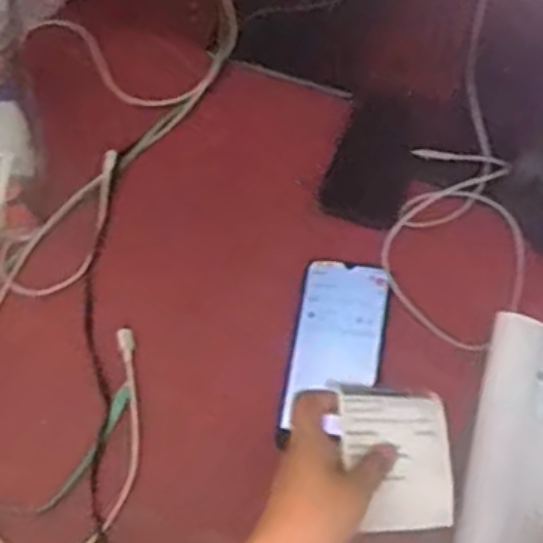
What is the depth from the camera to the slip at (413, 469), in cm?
60.5
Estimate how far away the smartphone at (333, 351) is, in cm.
71.5
